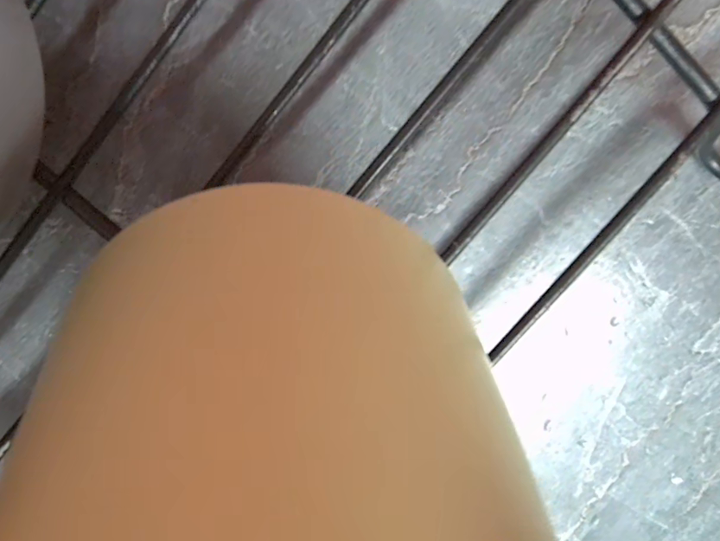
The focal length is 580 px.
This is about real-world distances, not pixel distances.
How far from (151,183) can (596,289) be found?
125 millimetres

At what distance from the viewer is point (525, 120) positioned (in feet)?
0.524

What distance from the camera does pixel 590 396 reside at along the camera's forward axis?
0.600 feet

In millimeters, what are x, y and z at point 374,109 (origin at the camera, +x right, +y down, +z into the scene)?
(3, -39, 152)

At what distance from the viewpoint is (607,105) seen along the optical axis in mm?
162

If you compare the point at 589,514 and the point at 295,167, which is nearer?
the point at 295,167

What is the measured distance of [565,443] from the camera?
18.5 centimetres

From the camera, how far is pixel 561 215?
168 millimetres

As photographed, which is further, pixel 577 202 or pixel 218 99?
pixel 577 202

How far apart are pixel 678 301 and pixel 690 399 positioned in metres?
0.029

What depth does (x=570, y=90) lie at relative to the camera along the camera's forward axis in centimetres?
16.0

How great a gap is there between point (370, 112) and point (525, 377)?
0.275 feet

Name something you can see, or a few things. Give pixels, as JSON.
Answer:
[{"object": "cream mug", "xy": [267, 503]}]

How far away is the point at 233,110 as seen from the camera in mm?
145

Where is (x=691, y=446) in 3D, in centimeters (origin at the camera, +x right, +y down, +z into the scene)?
(9.5, 4.8, 19.2)

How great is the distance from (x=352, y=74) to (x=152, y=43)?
51 mm

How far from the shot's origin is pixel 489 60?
154 mm

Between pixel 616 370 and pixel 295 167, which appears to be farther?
pixel 616 370
